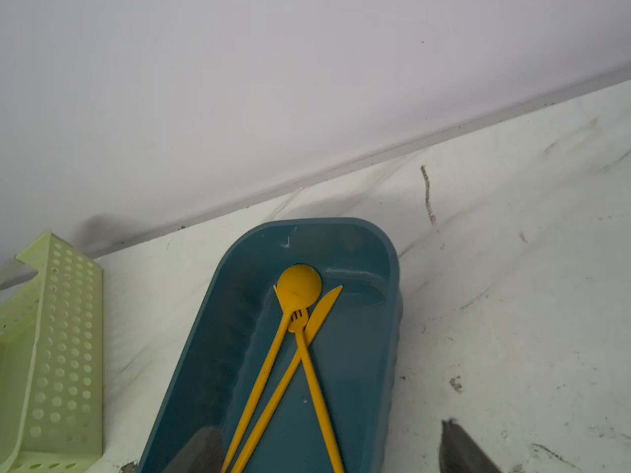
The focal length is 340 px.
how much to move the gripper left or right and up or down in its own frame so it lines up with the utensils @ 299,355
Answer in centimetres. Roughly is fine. 2 left and 12 down
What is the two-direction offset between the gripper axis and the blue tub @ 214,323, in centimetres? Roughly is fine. 9 left and 10 down
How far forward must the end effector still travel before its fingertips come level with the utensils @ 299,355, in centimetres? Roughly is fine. 16
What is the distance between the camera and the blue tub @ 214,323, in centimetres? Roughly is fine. 30
